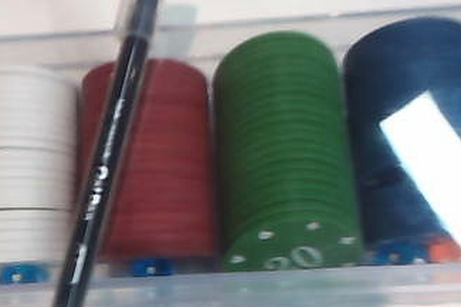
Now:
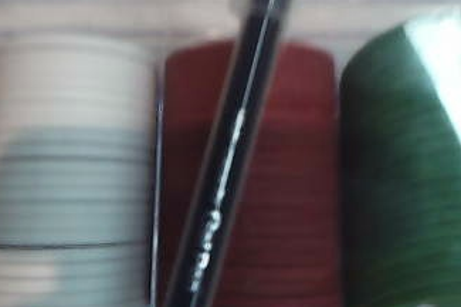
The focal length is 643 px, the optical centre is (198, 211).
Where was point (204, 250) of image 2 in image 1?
[96, 193]
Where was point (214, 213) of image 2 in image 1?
[102, 168]
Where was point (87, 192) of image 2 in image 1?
[20, 171]
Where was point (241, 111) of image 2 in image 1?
[120, 100]
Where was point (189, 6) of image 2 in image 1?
[110, 53]
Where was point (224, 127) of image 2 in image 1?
[109, 111]
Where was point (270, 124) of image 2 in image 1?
[149, 114]
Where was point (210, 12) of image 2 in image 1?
hidden
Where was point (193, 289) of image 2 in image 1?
[88, 218]
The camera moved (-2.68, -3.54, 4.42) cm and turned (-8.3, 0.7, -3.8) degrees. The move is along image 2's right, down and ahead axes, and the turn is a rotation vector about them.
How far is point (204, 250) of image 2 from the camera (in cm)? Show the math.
Match in image 1: (96, 193)
Lens distortion: small
Corrected for the turn = (96, 193) rotated by (8.3, -0.7, 3.8) degrees = (91, 92)
Disparity in y = 92 − 250 = -158 px
Pixels from centre = 92 − 211 = -119 px
Depth = (focal length × move down − pixels from centre × move ahead) ÷ disparity = (643 × (-3.54) − (-119) × 4.42) ÷ (-158) = (-2276.22 − (-525.98)) ÷ (-158) = -1750.24 ÷ (-158) = 11.1 cm
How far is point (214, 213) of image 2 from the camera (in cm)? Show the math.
Match in image 1: (102, 168)
Lens distortion: small
Corrected for the turn = (102, 168) rotated by (8.3, -0.7, 3.8) degrees = (98, 66)
Disparity in y = 66 − 213 = -147 px
Pixels from centre = 66 − 211 = -145 px
Depth = (focal length × move down − pixels from centre × move ahead) ÷ disparity = (643 × (-3.54) − (-145) × 4.42) ÷ (-147) = (-2276.22 − (-640.9)) ÷ (-147) = -1635.32 ÷ (-147) = 11.1 cm
